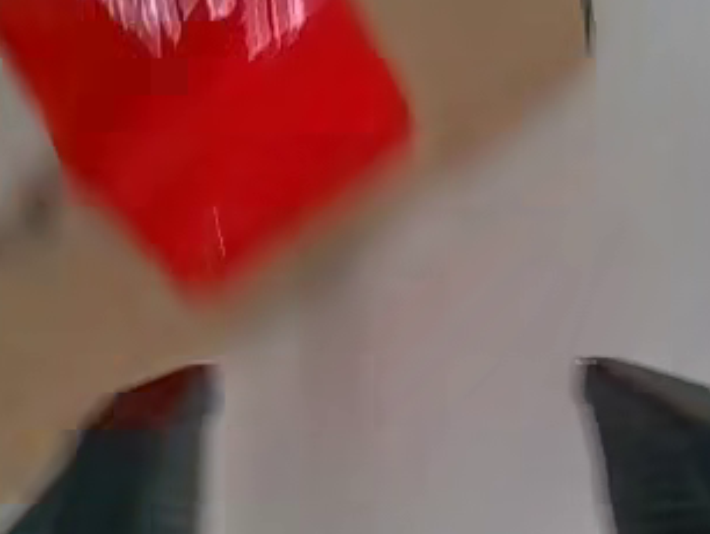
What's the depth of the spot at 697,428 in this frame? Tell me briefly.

Maybe 7.4 cm.

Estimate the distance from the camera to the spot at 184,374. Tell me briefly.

Depth: 9.0 cm.

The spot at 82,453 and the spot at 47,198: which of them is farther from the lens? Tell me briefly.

It would be the spot at 47,198.

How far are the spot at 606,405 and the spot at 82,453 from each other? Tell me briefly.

About 5.3 cm, straight-line.

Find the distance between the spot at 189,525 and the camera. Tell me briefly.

It's roughly 8.2 cm from the lens.

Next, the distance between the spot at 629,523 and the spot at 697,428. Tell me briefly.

Looks like 1.6 cm.

